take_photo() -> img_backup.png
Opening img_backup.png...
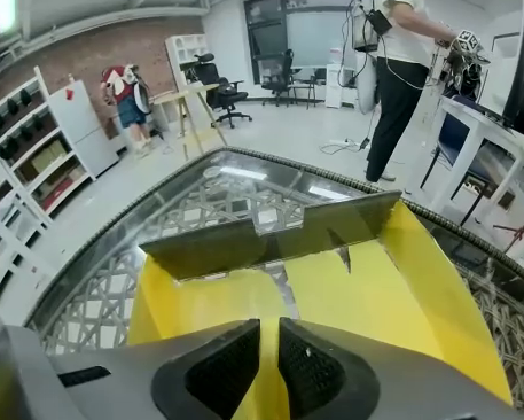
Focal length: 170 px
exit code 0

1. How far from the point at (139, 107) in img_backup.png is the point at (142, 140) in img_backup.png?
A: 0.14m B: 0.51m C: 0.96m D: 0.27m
B: 0.51m
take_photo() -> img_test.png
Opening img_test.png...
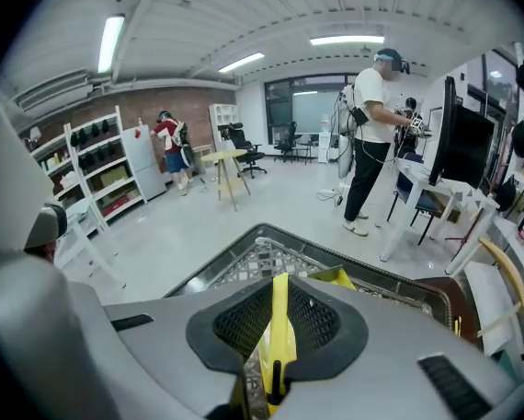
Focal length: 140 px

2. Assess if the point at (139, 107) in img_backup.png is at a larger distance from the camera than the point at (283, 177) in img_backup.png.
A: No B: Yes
B: Yes
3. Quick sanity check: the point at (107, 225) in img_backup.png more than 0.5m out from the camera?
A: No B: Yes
A: No
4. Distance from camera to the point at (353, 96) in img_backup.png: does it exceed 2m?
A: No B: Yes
B: Yes
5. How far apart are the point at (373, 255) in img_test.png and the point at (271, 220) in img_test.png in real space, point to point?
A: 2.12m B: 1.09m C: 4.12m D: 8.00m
B: 1.09m
